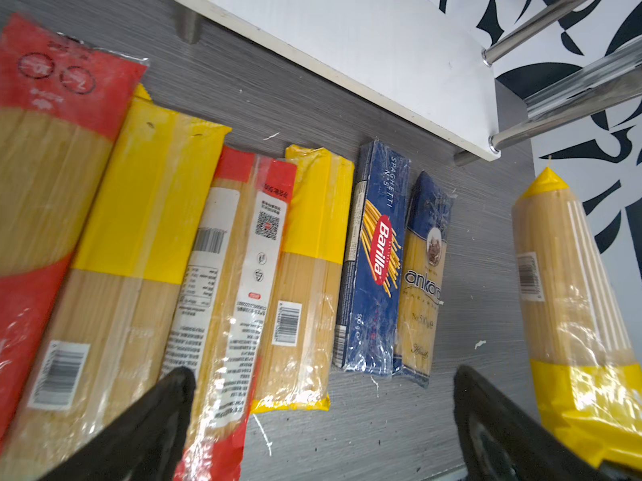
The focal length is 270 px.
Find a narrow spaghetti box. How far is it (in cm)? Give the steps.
Position in the image: (367, 313)
Opposite edges: (361, 371), (384, 144)
Size in the image = √((384 - 361)² + (371 - 144)²) = 228 px
Physical size ≈ 26.4 cm
Distance = focal length × physical size / size in the image = 270 × 26.4 / 228 = 31.3 cm
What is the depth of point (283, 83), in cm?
33.5
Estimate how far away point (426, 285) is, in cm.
36.3
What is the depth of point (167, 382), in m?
0.085
